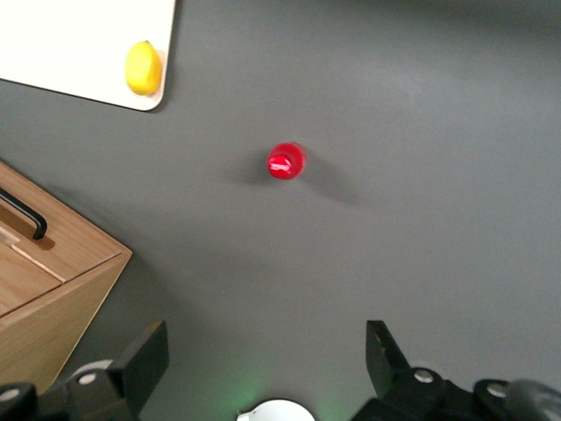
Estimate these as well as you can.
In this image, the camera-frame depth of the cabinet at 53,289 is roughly 0.46 m.
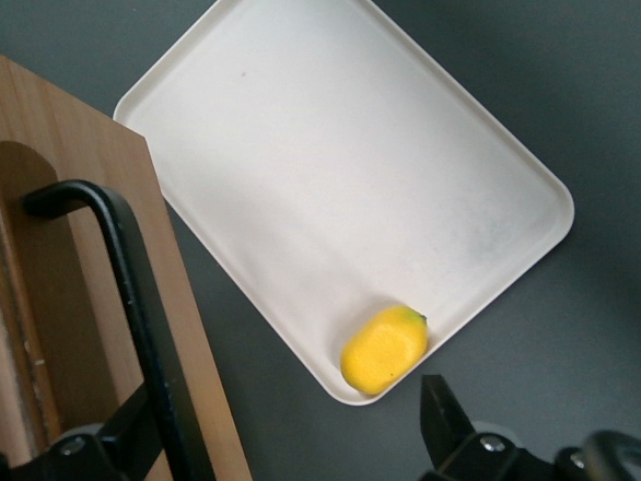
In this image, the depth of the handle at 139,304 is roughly 0.12 m.
